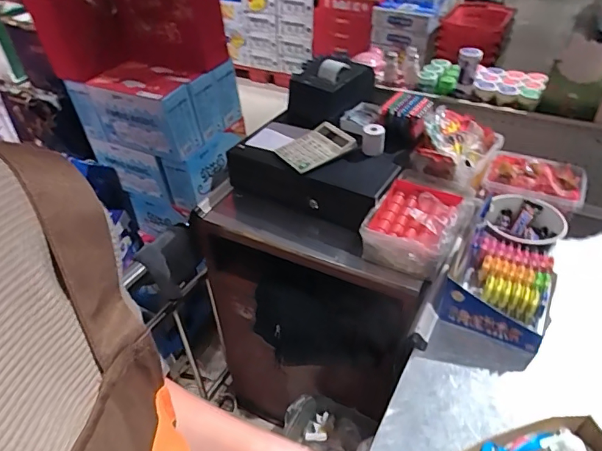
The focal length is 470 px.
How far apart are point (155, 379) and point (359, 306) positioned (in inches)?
32.81

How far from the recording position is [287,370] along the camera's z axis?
1412mm

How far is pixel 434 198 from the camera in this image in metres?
0.97

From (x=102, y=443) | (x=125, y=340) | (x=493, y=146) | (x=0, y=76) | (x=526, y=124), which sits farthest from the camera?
(x=0, y=76)

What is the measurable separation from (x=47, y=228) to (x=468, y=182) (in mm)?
962

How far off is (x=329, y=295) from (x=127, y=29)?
1.04 meters

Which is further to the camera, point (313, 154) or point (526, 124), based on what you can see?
point (526, 124)

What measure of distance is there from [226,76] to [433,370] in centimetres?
112.8

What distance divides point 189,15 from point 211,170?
0.49 metres

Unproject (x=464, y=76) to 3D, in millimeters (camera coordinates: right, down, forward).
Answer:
(460, -419, 1308)

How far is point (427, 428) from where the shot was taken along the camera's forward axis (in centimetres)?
70.1

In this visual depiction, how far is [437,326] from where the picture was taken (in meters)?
0.88

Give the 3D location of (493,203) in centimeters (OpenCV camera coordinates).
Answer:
(40.4, -4.5, 97.8)

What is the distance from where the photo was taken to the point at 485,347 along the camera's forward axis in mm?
842

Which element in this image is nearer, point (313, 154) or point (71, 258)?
point (71, 258)

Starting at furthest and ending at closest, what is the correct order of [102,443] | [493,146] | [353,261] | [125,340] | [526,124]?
1. [526,124]
2. [493,146]
3. [353,261]
4. [125,340]
5. [102,443]

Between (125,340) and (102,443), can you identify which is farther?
(125,340)

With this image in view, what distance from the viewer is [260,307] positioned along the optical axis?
3.927ft

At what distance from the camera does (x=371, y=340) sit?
3.442 feet

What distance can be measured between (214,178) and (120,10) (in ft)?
1.95

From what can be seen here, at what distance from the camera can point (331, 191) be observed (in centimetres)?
104.3

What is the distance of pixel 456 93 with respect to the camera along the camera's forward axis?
131.9 centimetres

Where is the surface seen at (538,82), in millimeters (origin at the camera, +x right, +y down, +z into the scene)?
(662, -398, 1295)
